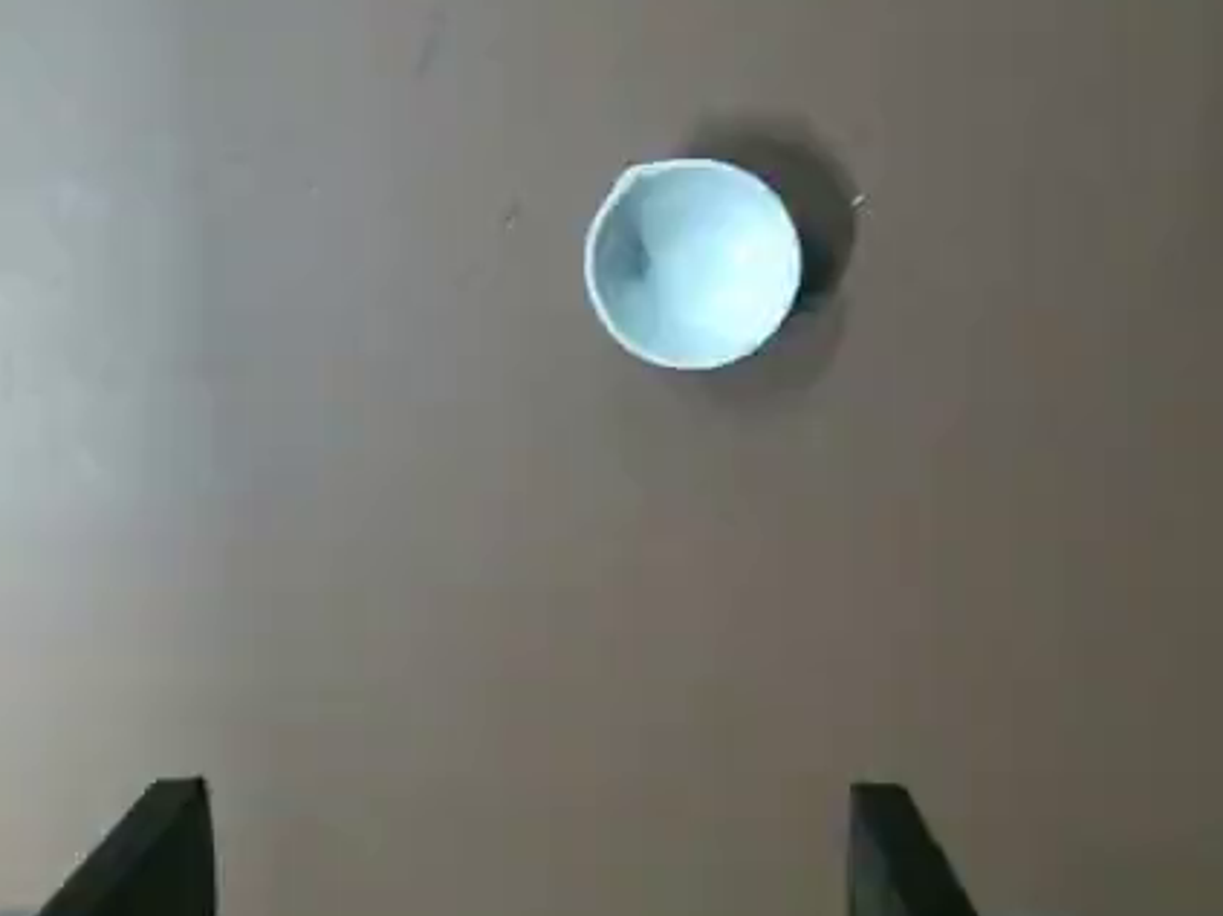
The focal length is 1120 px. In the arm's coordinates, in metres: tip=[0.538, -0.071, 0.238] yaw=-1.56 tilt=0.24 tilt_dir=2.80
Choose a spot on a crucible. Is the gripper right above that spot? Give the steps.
Crucible: pixel (695, 264)
Where the gripper would land: (631, 351)
Offset right in the image ~ 0.020 m
Offset up in the image ~ 0.025 m
Image right, in the arm's axes = (cos(yaw), sin(yaw)) = (cos(-1.56), sin(-1.56)) = (0.011, -1.000)
Image up, in the arm's axes = (-sin(yaw), cos(yaw)) = (1.000, 0.011)
Move = offset right * image right + offset up * image up = 0.020 * (0.011, -1.000) + 0.025 * (1.000, 0.011) = (0.025, -0.020) m
New position = tip + move = (0.538, -0.071) + (0.025, -0.020) = (0.563, -0.091) m
Length of the move = sqrt(0.025**2 + (-0.020)**2) = 0.032 m
Lined up (within 0.02 m)? 0.032 >= 0.02, so no
